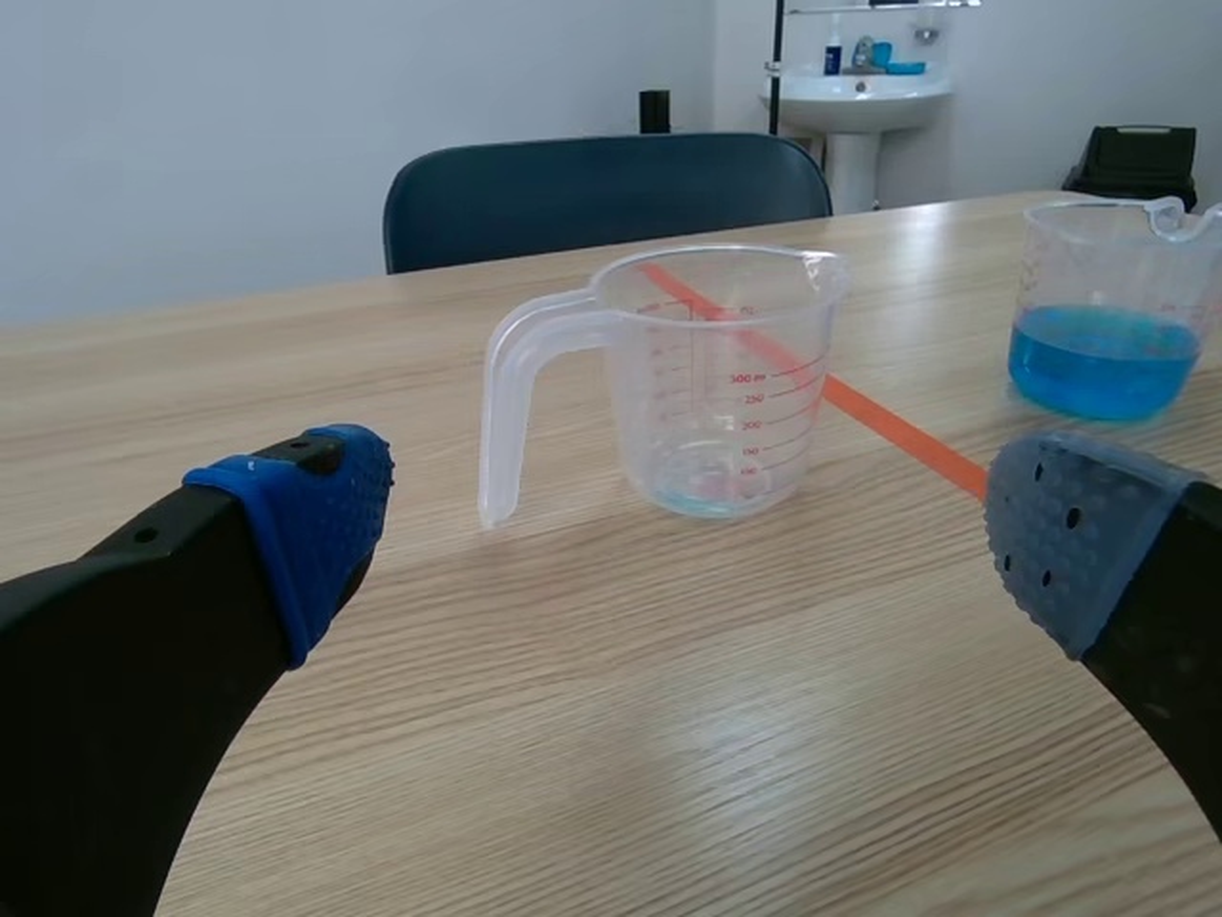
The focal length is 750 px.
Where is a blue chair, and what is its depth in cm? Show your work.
Position in the image: (602, 191)
Edges: (383, 216), (809, 159)
Apparent span = √((809 − 383)² + (216 − 159)²) = 430 px
True span ≈ 42.2 cm
Depth = focal length × true span ÷ apparent span = 750 × 42.2 ÷ 430 = 73.6 cm
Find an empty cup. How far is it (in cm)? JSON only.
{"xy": [715, 383], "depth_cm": 25.4}
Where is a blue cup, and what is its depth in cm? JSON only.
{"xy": [1119, 304], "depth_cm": 32.4}
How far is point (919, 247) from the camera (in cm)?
63.8
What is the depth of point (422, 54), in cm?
161.0
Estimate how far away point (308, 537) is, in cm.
9.2
